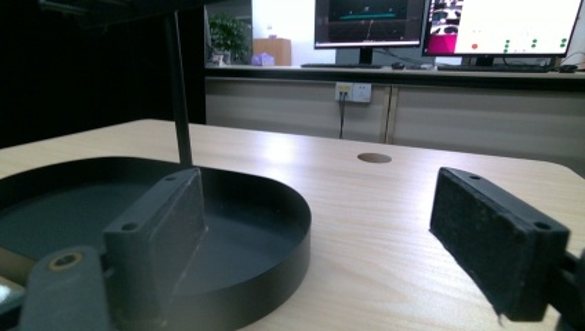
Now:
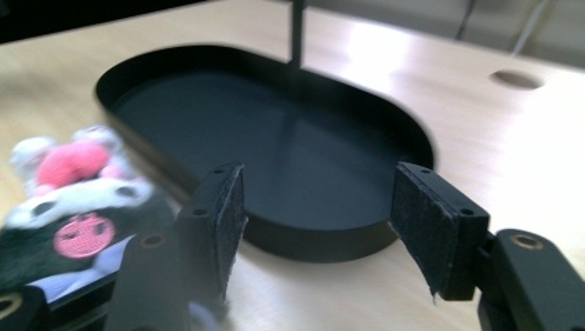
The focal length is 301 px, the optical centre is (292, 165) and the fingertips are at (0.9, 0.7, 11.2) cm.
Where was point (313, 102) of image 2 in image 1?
[208, 194]
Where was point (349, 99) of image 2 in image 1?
[238, 186]
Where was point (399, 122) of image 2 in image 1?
[280, 196]
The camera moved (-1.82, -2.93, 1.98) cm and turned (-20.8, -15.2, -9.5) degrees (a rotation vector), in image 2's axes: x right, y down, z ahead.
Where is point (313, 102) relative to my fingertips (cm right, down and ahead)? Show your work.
Same point in image 1: (208, 194)
Lens distortion: small
Without the rotation = (208, 194) rotated by (20.8, 15.2, 9.5) degrees = (294, 76)
Shift in y = 76 - 102 = -26 px
Pixels from centre = 76 - 165 = -89 px
Depth = (focal length * move down - pixels from centre * move ahead) / shift = (301 * (-2.93) - (-89) * 1.98) / (-26) = (-881.93 - (-176.22)) / (-26) = -705.71 / (-26) = 27.1 cm
Right of the camera = (x - centre x) * depth / focal length = (313 - 292) * 27.1 / 301 = 1.9 cm
Down from the camera = (y - centre y) * depth / focal length = (102 - 165) * 27.1 / 301 = -5.7 cm
From the fingertips = (right, down, depth) - fingertips = (1.9, -5.7, 27.1) - (0.9, 0.7, 11.2) = (1.0, -6.4, 15.9) cm
Between the fingers? no
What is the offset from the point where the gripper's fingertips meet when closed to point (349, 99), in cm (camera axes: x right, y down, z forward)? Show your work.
Same point in image 1: (238, 186)
Lens distortion: small
Without the rotation = (238, 186) rotated by (20.8, 15.2, 9.5) degrees = (325, 71)
Shift in y = 71 - 99 = -28 px
Pixels from centre = 71 - 165 = -94 px
Depth = (focal length * move down - pixels from centre * move ahead) / shift = (301 * (-2.93) - (-94) * 1.98) / (-28) = (-881.93 - (-186.12)) / (-28) = -695.81 / (-28) = 24.9 cm
Right of the camera = (x - centre x) * depth / focal length = (349 - 292) * 24.9 / 301 = 4.7 cm
Down from the camera = (y - centre y) * depth / focal length = (99 - 165) * 24.9 / 301 = -5.5 cm
From the fingertips = (right, down, depth) - fingertips = (4.7, -5.5, 24.9) - (0.9, 0.7, 11.2) = (3.8, -6.2, 13.7) cm
Between the fingers? no
